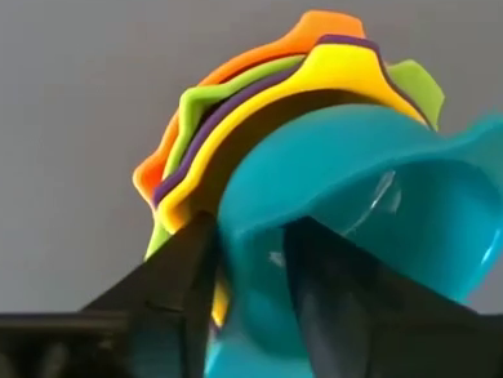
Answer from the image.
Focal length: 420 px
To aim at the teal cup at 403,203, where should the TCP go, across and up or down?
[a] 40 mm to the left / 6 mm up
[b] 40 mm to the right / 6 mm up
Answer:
b
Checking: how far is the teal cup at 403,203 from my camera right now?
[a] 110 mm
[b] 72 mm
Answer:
a
